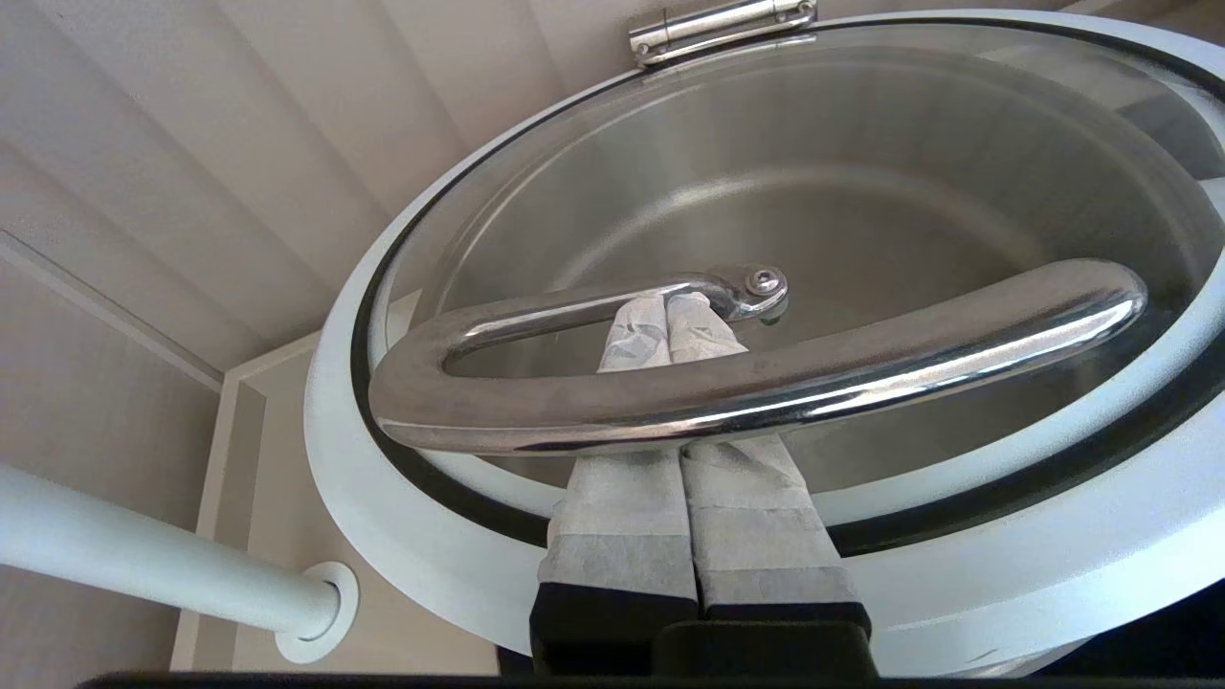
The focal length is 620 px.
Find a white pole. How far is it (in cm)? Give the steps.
Position in the image: (78, 539)
Edges: (147, 598), (173, 526)
Apparent size = √((173 - 147)² + (598 - 526)²) = 77 px
Actual size ≈ 3.3 cm
Depth = focal length · actual size / apparent size = 620 · 3.3 / 77 = 26.6 cm
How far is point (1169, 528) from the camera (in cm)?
10.0
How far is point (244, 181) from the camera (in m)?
0.424
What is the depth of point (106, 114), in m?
0.377
